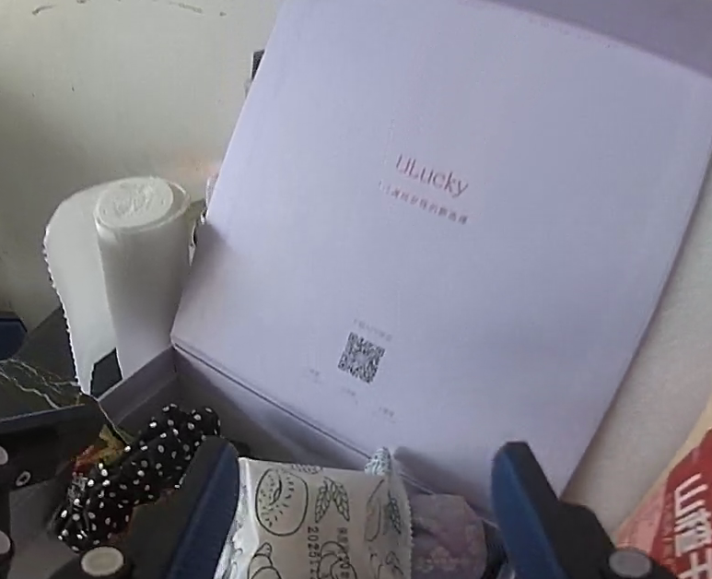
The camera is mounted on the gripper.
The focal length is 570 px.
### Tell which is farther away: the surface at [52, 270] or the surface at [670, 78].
The surface at [52, 270]

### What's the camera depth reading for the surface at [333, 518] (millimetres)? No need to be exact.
206 mm

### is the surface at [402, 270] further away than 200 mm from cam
Yep

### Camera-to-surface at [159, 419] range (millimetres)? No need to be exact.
258 mm

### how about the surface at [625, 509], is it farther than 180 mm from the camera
Yep

